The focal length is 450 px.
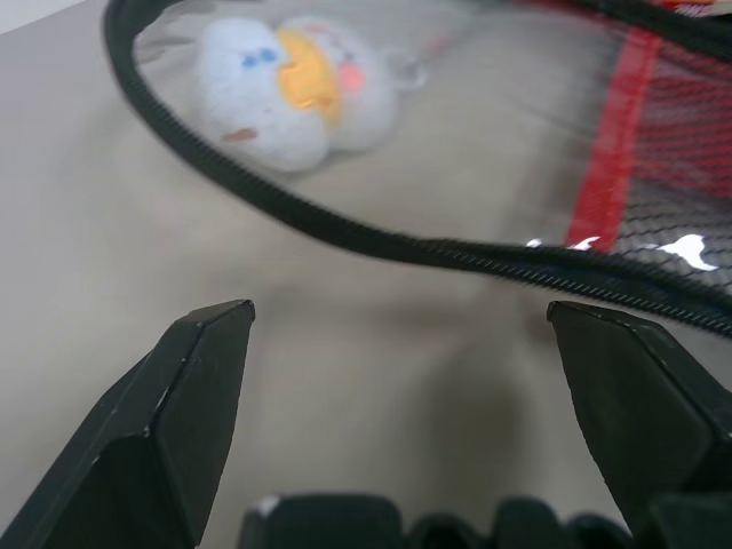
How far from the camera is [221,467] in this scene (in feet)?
0.257

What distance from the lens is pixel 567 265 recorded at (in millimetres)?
93

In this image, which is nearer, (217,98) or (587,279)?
(587,279)

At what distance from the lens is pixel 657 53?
0.161 metres

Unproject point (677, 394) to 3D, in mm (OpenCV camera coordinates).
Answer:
(44, 17, 63)

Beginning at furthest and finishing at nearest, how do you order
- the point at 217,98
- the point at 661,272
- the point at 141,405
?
the point at 217,98 > the point at 661,272 > the point at 141,405

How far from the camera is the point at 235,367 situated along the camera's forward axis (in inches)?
3.48

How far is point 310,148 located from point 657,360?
113 millimetres

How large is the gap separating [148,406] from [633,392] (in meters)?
0.073

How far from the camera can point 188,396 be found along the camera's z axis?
2.58 inches

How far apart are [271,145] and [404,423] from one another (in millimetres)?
90

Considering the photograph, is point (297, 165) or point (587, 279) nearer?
point (587, 279)

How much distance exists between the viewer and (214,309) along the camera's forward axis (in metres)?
0.091

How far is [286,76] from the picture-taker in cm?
13.6

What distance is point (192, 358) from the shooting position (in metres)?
0.068

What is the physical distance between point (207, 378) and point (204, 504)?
2.0 centimetres

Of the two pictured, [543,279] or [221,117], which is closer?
[543,279]

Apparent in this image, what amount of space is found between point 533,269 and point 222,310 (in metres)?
0.063

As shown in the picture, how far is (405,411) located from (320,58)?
0.108 metres

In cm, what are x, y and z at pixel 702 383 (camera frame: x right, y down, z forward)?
(4.7, 1.6, 6.3)

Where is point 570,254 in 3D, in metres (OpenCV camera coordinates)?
(0.042, -0.004, 0.093)

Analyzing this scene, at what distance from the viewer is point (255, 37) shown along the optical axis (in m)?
0.137

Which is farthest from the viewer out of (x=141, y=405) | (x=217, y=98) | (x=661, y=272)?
(x=217, y=98)
